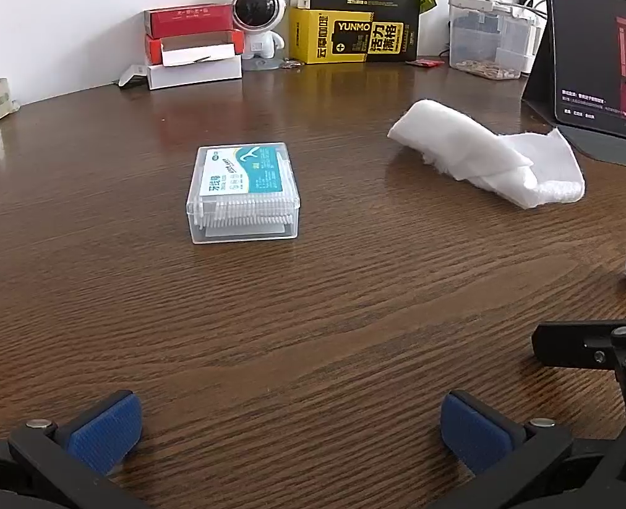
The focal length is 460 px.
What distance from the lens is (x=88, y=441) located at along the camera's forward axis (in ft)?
0.32

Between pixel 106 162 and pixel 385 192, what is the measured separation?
20.3 centimetres

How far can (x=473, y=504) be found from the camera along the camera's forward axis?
63mm

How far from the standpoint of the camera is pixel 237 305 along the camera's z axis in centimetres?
19.3

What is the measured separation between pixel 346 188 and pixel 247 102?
21.0 centimetres

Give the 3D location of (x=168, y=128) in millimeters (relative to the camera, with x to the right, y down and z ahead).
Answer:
(-121, -108, 380)

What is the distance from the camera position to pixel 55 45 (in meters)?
0.49

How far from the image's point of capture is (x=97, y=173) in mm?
307

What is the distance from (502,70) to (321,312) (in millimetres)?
589

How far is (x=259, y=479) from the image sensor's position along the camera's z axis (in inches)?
5.07

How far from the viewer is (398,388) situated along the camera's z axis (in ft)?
0.53

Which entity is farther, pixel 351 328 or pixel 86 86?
pixel 86 86

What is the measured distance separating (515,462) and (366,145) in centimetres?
30.1

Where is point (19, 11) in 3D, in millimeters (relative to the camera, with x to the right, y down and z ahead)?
(-355, -311, 441)

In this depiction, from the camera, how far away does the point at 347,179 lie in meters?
0.30

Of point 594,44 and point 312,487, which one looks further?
point 594,44

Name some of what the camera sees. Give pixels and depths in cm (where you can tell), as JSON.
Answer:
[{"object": "crumpled white cloth", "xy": [489, 161]}, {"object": "clear plastic container", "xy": [243, 194]}, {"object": "yellow box", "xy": [353, 33], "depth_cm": 59.1}]

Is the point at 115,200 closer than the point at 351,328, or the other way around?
the point at 351,328
